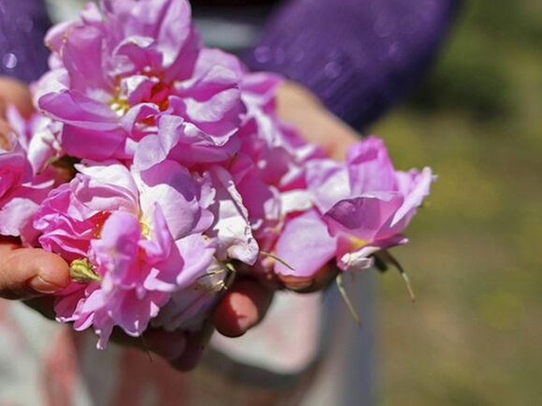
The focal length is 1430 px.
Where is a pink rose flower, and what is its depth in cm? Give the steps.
Position in the image: (138, 242)
Edges: (48, 250), (246, 220)
Span in pixels = sqrt((246 - 48)**2 + (250 - 220)**2) = 200 px
Actual span ~ 6.8 cm
Distance from the camera = focal length * actual span / span in pixels = 1430 * 6.8 / 200 = 48.6 cm
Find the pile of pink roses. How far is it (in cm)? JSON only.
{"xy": [152, 176], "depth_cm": 49.0}
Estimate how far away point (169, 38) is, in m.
0.539
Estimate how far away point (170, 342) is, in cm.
53.7
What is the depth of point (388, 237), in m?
0.527
